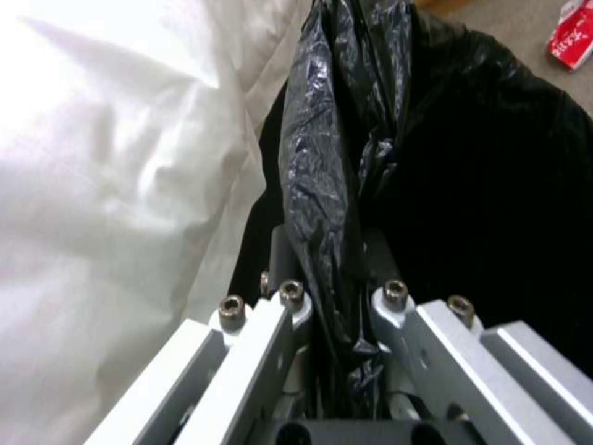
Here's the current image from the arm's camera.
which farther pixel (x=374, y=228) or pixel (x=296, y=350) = pixel (x=374, y=228)
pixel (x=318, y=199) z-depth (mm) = 104
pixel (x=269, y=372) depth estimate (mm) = 76
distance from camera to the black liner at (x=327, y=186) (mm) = 104
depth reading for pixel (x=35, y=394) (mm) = 163
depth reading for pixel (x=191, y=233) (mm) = 253
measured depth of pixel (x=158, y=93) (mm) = 248
